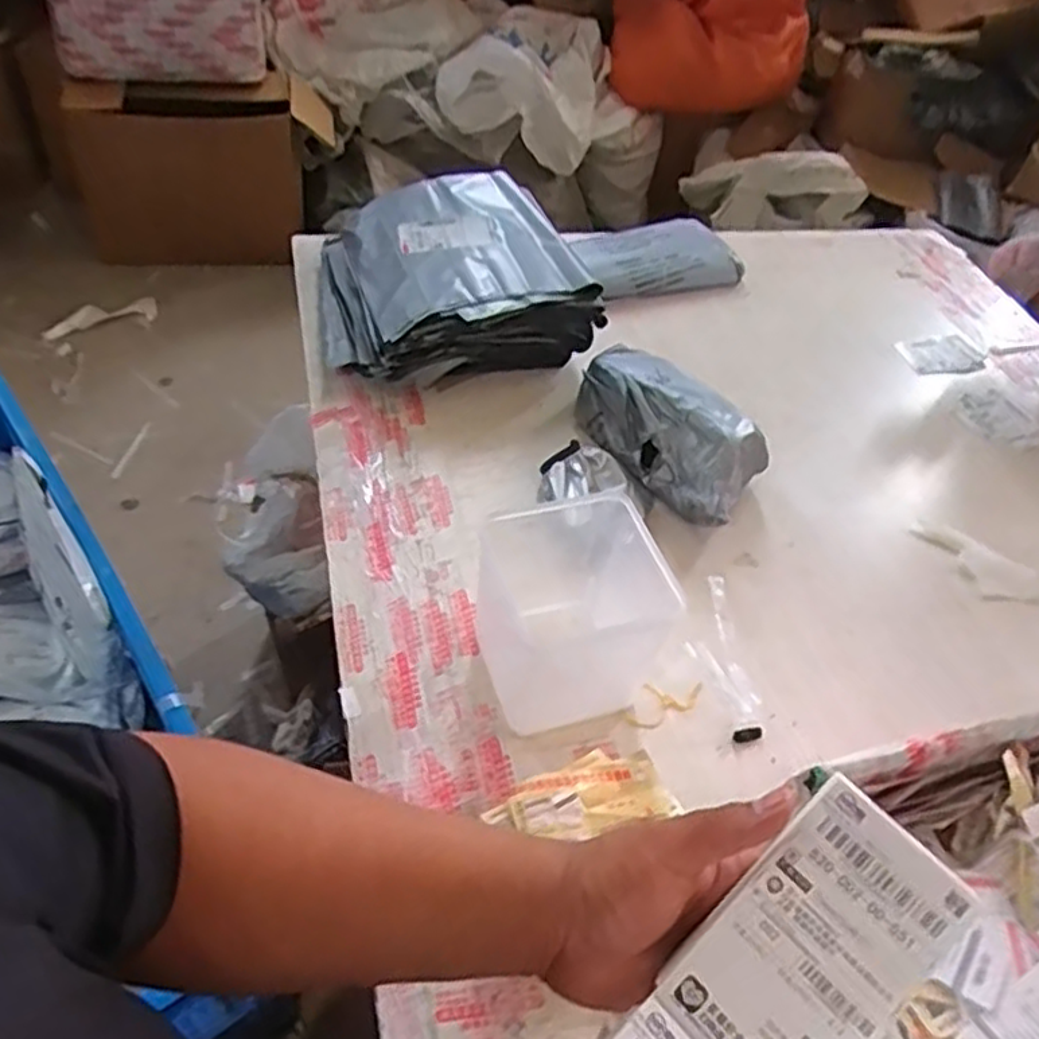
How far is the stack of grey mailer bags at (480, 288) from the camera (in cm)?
115.1
